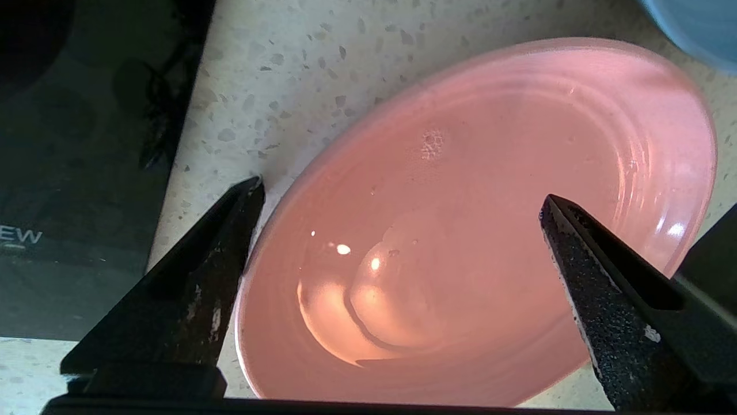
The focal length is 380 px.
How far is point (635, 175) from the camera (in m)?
0.169
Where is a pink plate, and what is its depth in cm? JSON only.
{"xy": [477, 219], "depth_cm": 15.8}
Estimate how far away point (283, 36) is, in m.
0.106
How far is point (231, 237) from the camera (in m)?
0.098
